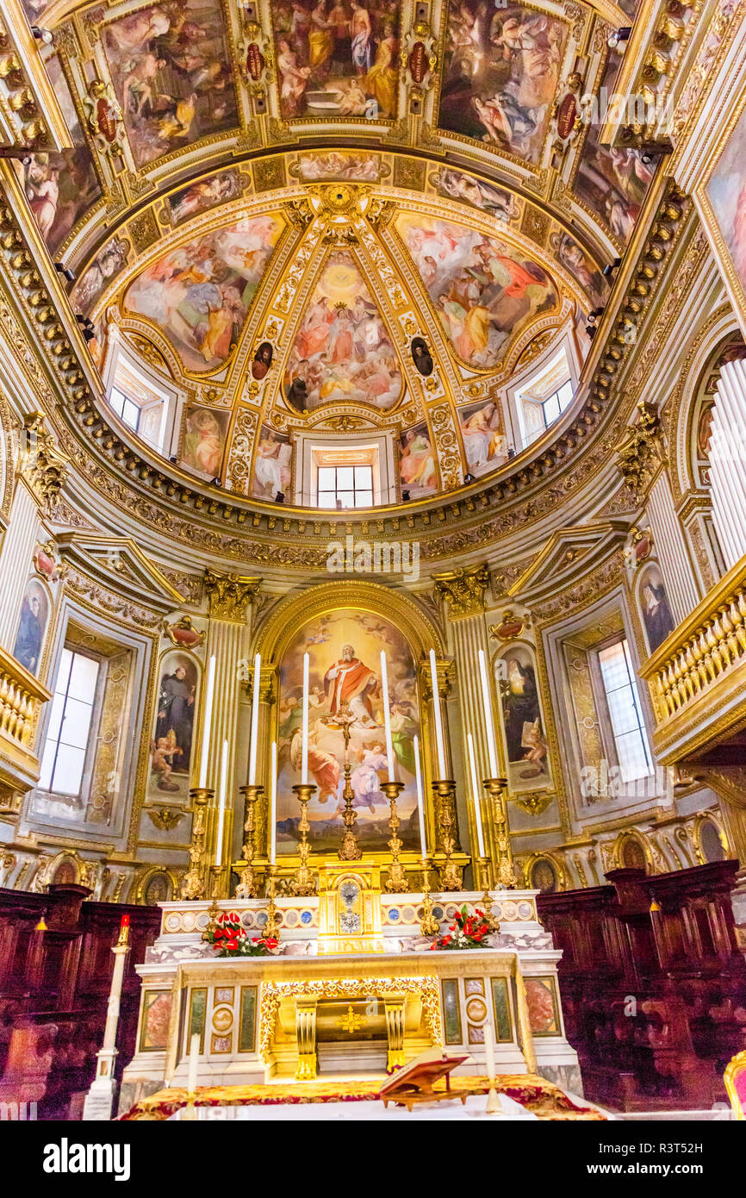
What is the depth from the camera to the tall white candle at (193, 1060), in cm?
441.0
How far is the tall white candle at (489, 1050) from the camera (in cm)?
457.0
